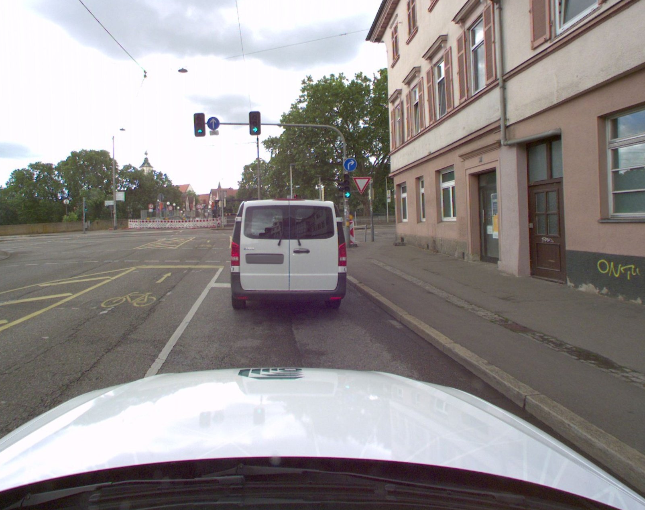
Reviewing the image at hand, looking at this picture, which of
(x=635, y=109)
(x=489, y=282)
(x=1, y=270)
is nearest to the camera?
(x=635, y=109)

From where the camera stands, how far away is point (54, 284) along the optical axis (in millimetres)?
8312

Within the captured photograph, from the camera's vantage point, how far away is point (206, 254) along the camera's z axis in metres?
14.7

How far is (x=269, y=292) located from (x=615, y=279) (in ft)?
19.2

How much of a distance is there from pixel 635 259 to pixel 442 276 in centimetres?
357

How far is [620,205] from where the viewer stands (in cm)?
749

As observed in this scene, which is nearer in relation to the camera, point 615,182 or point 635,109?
point 635,109

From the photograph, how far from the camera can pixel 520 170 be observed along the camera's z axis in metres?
9.66

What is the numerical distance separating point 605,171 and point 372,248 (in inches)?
388

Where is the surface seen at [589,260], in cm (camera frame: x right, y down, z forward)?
(475, 5, 796)

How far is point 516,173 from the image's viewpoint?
31.8 ft

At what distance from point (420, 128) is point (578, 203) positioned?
8.40 meters

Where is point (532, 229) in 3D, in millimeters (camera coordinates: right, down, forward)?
(4679, -621, 9736)

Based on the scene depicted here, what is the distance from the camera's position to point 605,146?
7.53 meters

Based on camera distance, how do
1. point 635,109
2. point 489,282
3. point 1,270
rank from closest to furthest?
point 635,109
point 489,282
point 1,270

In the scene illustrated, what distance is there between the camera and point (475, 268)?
430 inches

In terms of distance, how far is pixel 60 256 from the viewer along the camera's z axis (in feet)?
47.7

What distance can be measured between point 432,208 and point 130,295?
11.2 m

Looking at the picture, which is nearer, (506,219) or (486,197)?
(506,219)

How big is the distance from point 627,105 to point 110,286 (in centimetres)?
1018

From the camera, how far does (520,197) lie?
9.73m

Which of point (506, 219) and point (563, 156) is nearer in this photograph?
point (563, 156)

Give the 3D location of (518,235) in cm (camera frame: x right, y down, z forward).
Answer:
(442, -49, 983)
